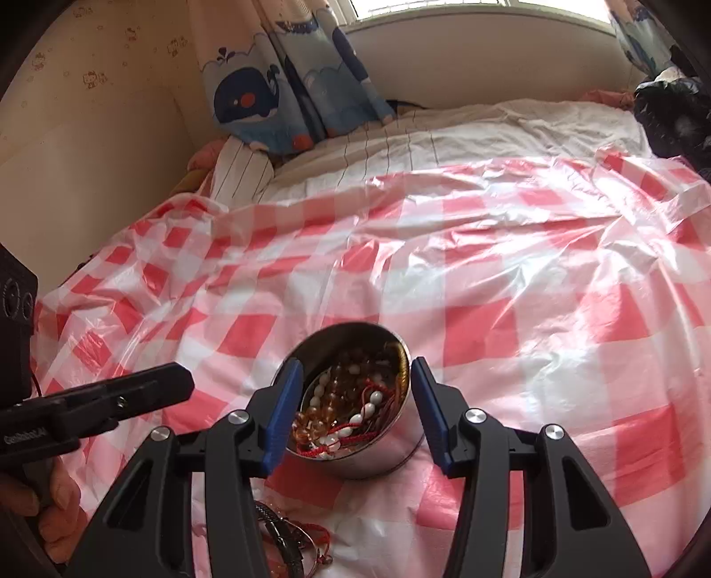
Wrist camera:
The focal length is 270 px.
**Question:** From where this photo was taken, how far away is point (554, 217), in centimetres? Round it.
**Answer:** 24

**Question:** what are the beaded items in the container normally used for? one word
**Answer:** Jewelry

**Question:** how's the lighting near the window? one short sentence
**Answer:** Bright daylight comes through the window and looks blown out to white.

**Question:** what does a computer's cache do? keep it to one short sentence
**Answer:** It keeps frequently used data close at hand so it can be accessed faster.

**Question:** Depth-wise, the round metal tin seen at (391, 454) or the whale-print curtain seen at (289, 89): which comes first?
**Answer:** round metal tin

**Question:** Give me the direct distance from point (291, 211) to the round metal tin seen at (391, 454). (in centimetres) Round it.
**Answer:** 41

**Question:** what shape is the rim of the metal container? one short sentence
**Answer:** The rim is round.

